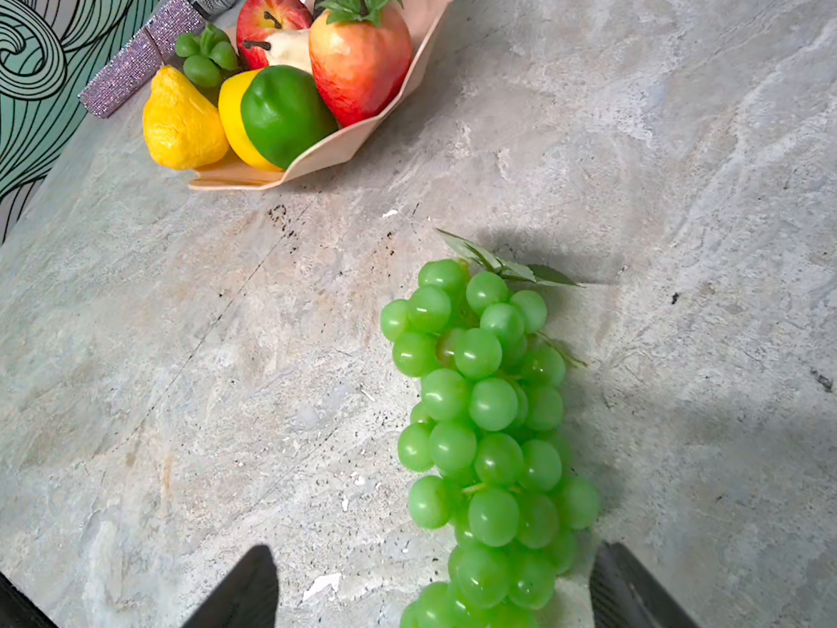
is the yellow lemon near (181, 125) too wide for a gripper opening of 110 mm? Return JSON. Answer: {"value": false}
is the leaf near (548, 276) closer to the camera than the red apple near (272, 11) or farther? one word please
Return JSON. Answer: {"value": "closer"}
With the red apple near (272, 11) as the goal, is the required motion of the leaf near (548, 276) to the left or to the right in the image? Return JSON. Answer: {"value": "left"}
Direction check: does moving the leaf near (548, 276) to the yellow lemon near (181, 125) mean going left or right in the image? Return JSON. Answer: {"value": "left"}
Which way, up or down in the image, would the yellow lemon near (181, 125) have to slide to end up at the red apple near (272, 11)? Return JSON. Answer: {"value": "up"}
